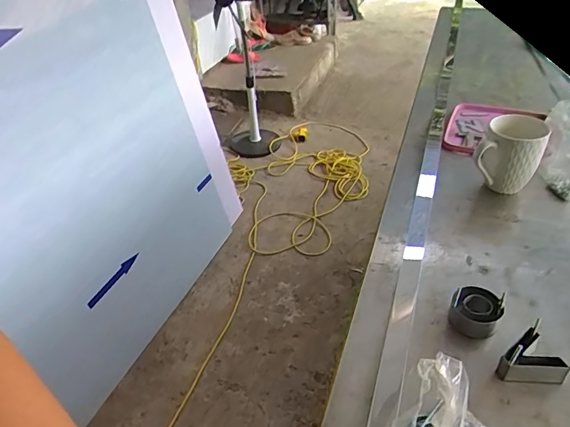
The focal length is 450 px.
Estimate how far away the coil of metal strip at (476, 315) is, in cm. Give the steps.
Edges: (448, 311), (504, 311)
Real size ≈ 6.5 cm
Size in pixels = 504 − 448 = 56 px
Depth = focal length × real size ÷ size in pixels = 450 × 6.5 ÷ 56 = 52.2 cm
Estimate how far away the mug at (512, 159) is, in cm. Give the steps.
Edges: (530, 115), (492, 190)
Real size ≈ 13.2 cm
Size in pixels = √((530 − 492)² + (190 − 115)²) = 84 px
Depth = focal length × real size ÷ size in pixels = 450 × 13.2 ÷ 84 = 70.7 cm
